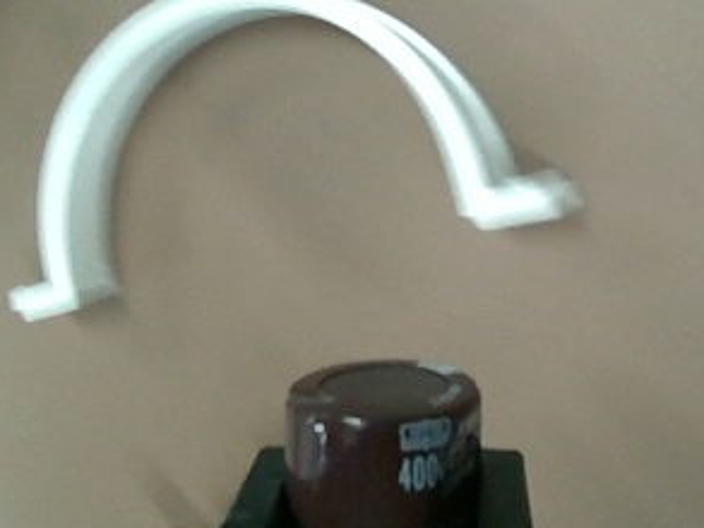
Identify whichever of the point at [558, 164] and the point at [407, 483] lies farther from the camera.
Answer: point at [558, 164]
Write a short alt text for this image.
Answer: A white arch-shaped bracket lies on a tan surface, with a dark brown cylinder at the bottom edge of the frame.
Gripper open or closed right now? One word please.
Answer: Closed
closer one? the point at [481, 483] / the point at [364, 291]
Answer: point at [481, 483]
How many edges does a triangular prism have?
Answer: Nine edges
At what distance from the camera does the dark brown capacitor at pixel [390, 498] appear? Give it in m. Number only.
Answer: 0.133
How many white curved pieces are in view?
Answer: There is one white curved piece.
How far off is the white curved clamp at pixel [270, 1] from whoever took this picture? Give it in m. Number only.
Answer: 0.291
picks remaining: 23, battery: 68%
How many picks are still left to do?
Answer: 23 picks
